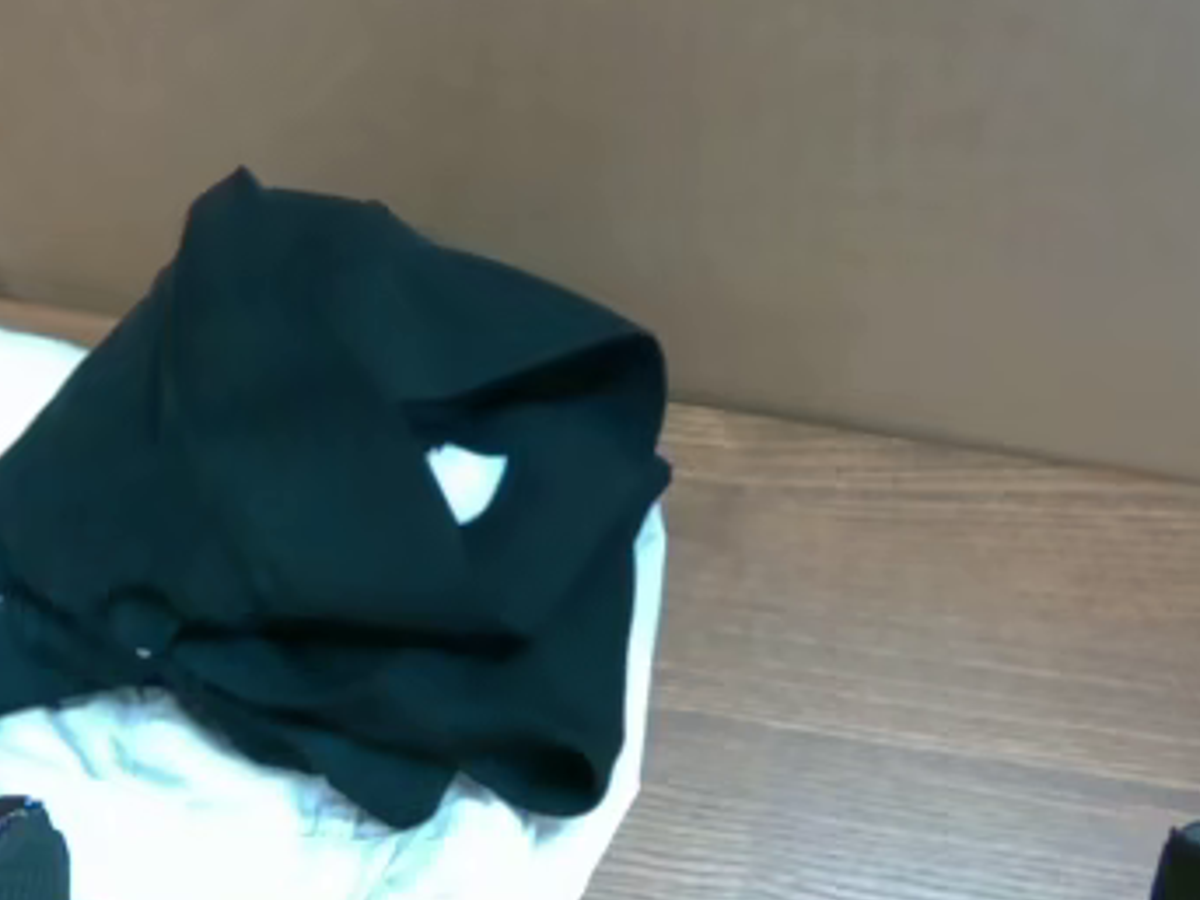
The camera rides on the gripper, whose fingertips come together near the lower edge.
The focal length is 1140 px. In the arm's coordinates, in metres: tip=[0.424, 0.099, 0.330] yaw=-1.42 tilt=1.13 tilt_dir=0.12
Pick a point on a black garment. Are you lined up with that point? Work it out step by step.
Black garment: at (229, 558)
Spot straight below the gripper: below the picture
Gap right in the picture ≈ -0.099 m
Gap up in the picture ≈ 0.154 m
Picture right, in the arm's axes = (cos(yaw), sin(yaw)) = (cos(-1.42), sin(-1.42)) = (0.150, -0.989)
Picture up, in the arm's axes = (-sin(yaw), cos(yaw)) = (0.989, 0.150)
Move = gap right · picture right + gap up · picture up = -0.099 · (0.150, -0.989) + 0.154 · (0.989, 0.150) = (0.137, 0.121) m
Goal = tip + move = (0.424, 0.099) + (0.137, 0.121) = (0.561, 0.220) m
Length of the move = √(0.137² + 0.121²) = 0.183 m
Lined up (within 0.02 m)? 0.183 ≥ 0.02, so no
